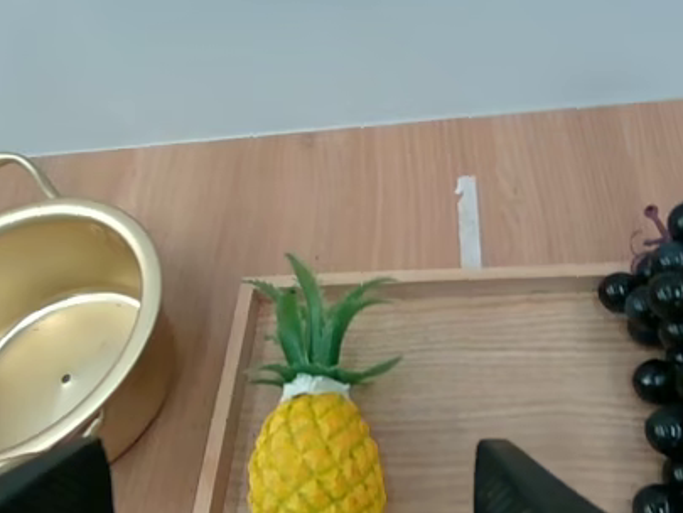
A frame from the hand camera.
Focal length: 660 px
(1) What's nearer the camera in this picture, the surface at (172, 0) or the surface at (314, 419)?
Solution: the surface at (314, 419)
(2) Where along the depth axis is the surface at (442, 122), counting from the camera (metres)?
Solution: 0.460 m
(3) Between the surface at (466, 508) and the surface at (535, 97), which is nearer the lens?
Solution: the surface at (466, 508)
